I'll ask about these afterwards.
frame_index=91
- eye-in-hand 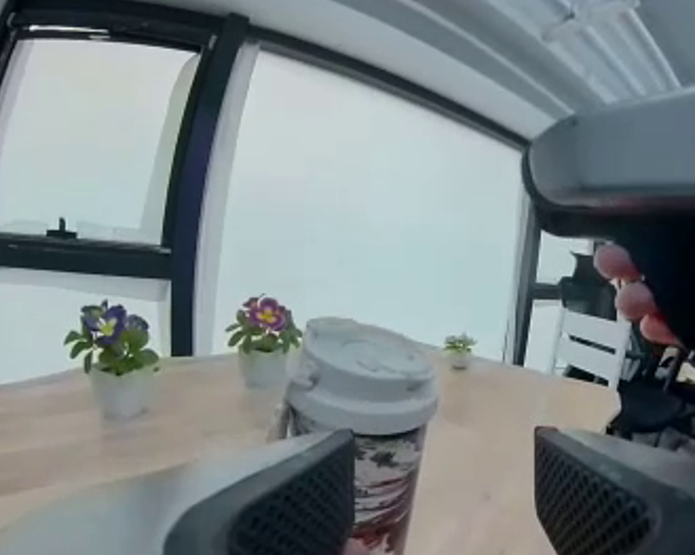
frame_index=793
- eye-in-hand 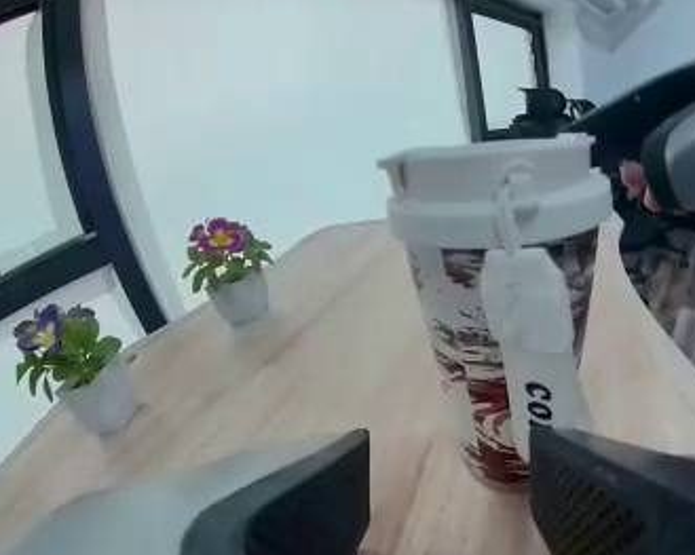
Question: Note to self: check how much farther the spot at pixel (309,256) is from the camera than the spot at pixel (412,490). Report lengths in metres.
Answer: 0.56 m

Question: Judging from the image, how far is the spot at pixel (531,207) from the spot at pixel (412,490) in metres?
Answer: 0.19 m

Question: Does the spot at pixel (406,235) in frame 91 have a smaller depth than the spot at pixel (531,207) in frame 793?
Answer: no

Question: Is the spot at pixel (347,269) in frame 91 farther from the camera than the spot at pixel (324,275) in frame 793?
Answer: yes

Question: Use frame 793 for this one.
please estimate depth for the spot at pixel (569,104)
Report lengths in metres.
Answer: 1.57 m

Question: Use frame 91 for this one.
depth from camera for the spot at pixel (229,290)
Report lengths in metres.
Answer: 1.24 m

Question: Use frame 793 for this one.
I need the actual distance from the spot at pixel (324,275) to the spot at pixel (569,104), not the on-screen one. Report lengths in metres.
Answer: 2.06 m

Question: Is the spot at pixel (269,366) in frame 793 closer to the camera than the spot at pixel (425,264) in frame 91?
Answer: yes

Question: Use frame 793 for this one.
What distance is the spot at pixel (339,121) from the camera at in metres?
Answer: 1.26 m

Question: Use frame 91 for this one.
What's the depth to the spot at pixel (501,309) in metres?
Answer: 1.68 m

